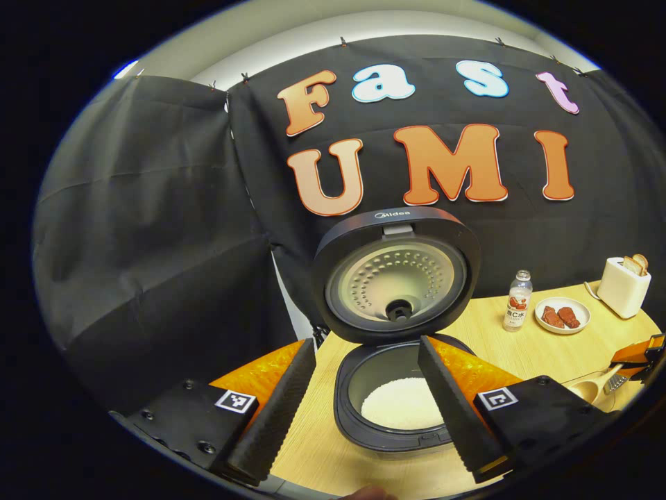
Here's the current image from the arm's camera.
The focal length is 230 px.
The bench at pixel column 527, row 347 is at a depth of 33 cm.
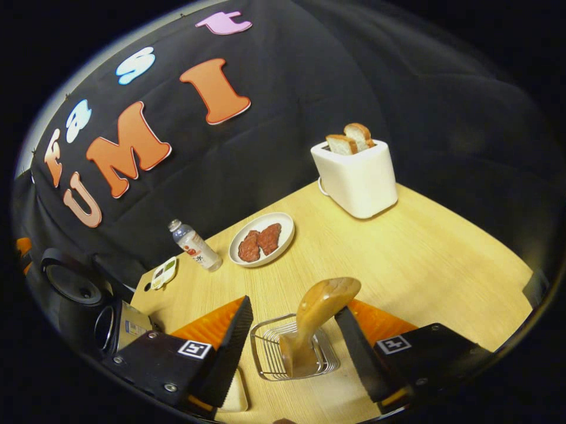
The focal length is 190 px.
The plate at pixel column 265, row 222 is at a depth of 56 cm.
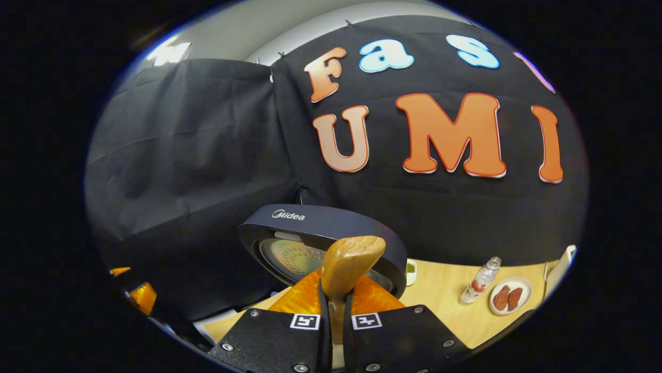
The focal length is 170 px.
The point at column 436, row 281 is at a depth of 41 cm.
